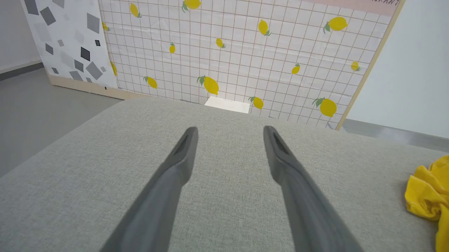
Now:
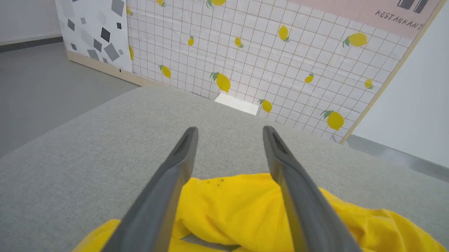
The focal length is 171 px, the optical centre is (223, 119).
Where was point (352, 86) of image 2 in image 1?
[339, 71]
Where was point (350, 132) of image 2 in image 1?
[344, 116]
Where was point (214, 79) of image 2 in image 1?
[202, 83]
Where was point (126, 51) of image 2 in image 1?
[108, 68]
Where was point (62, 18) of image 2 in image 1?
[39, 43]
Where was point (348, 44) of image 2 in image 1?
[328, 29]
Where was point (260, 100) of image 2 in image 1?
[250, 98]
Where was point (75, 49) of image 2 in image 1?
[56, 72]
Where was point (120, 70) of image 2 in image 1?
[105, 87]
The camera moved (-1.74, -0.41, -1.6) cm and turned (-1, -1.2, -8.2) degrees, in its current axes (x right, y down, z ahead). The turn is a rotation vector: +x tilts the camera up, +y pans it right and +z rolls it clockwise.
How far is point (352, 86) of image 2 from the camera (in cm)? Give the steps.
Match in image 1: (339, 71)
Lens distortion: small
Without the rotation = (339, 71) rotated by (1, 1.2, 8.2) degrees = (351, 85)
Parallax in x = 351 - 352 = -1 px, too small to triangulate
Depth by eye ~ 73.8 cm
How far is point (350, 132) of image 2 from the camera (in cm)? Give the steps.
Match in image 1: (344, 116)
Lens distortion: small
Without the rotation = (344, 116) rotated by (1, 1.2, 8.2) degrees = (349, 131)
Parallax in x = 349 - 350 = -1 px, too small to triangulate
Depth by eye ~ 84.1 cm
